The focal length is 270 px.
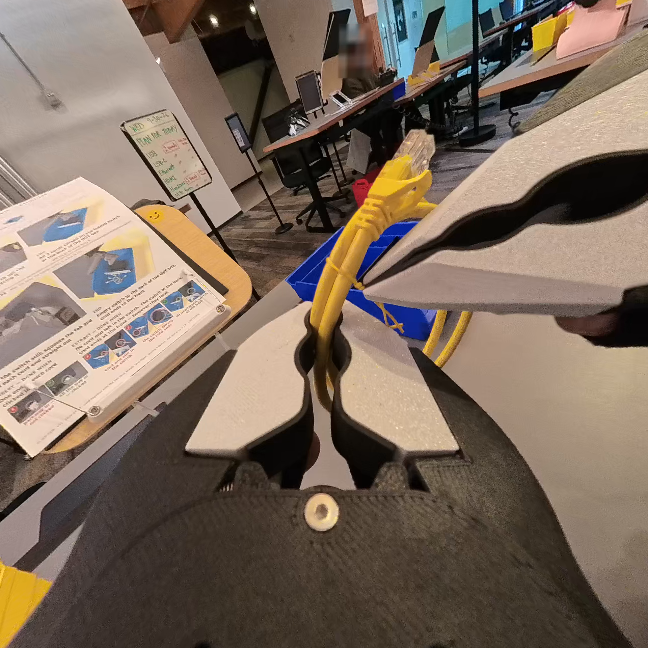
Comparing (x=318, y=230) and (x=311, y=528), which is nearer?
(x=311, y=528)

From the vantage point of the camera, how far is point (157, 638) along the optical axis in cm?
3.7

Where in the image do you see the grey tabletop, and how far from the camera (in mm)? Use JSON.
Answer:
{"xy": [525, 438], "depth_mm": 294}

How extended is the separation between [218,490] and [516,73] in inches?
72.97

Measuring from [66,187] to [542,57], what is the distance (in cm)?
193.9

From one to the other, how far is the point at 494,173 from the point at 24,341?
0.51m

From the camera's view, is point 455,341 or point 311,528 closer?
point 311,528

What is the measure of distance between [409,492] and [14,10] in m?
5.20

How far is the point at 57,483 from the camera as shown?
0.52 metres

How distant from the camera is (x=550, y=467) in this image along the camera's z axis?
0.882 feet

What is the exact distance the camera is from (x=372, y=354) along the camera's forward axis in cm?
9.1

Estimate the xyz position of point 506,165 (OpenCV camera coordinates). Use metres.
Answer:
(0.055, -0.048, 0.082)

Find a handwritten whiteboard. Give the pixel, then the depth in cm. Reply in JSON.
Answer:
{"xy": [167, 154], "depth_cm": 123.9}

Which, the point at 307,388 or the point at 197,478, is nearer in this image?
the point at 197,478

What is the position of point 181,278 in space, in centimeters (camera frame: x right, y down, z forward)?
(-21.8, -7.0, 41.6)

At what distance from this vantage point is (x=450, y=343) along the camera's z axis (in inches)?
7.20

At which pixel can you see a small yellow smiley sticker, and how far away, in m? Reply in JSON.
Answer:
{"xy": [154, 215], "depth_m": 0.442}

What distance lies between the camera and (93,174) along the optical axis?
338.6 cm

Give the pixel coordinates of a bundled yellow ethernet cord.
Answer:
(342,277)

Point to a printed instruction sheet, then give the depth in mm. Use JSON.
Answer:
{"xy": [101, 301], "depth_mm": 378}

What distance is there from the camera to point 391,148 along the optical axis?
120.89 inches

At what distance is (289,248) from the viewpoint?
9.337ft
